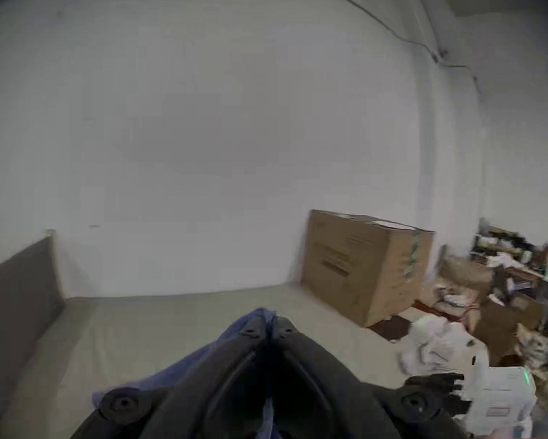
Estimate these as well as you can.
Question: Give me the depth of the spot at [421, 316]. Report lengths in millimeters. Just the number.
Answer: 951

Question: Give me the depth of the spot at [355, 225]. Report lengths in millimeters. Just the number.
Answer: 967

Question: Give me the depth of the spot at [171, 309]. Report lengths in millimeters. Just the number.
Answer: 884

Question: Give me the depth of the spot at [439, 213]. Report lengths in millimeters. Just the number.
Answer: 2259

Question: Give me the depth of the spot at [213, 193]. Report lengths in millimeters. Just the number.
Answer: 1036

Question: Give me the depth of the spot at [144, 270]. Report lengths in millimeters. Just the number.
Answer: 909

